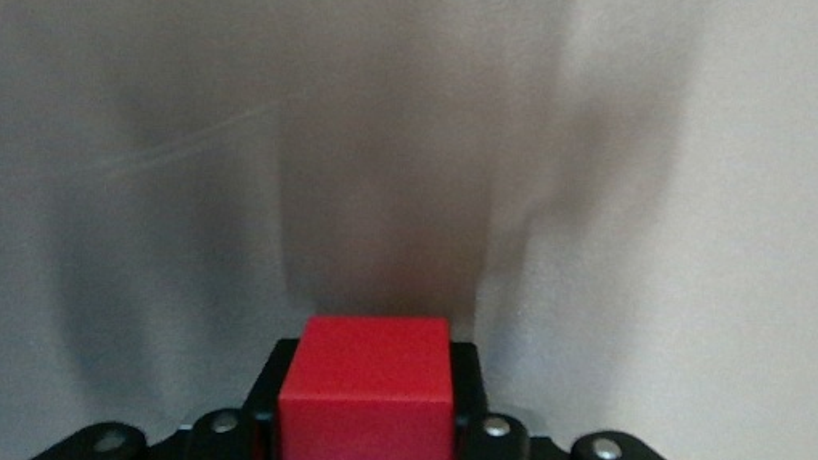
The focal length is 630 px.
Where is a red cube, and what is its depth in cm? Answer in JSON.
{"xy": [365, 404], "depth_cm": 11.2}
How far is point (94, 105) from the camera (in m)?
0.145
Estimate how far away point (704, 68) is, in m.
0.134
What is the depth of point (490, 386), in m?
0.168
